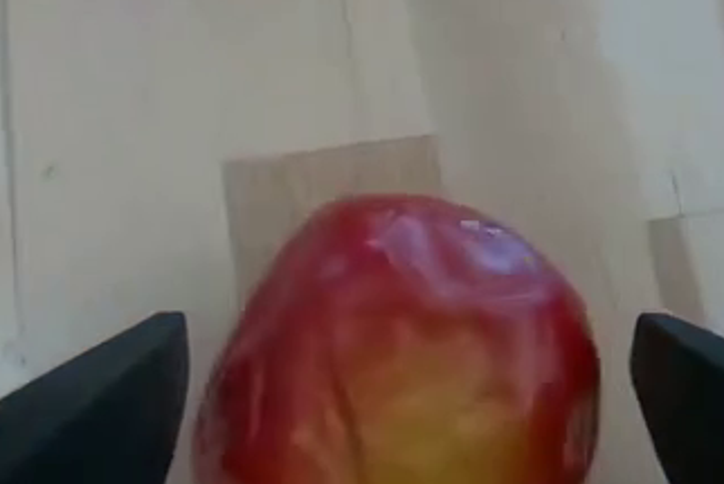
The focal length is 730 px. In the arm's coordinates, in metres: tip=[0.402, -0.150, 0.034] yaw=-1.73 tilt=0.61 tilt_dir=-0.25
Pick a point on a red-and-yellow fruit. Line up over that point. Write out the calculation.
Red-and-yellow fruit: at (396, 397)
Spot straight below the gripper: (425, 346)
Offset right in the picture ~ -0.006 m
Offset up in the picture ~ -0.008 m
Picture right, in the arm's axes = (cos(yaw), sin(yaw)) = (cos(-1.73), sin(-1.73)) = (-0.159, -0.987)
Picture up, in the arm's axes = (-sin(yaw), cos(yaw)) = (0.987, -0.159)
Move = offset right * picture right + offset up * picture up = -0.006 * (-0.159, -0.987) + (-0.008) * (0.987, -0.159) = (-0.007, 0.007) m
Goal = tip + move = (0.402, -0.150) + (-0.007, 0.007) = (0.395, -0.143) m
Length of the move = sqrt((-0.007)**2 + 0.007**2) = 0.010 m
Lined up already (within 0.02 m)? 0.010 < 0.02, so yes
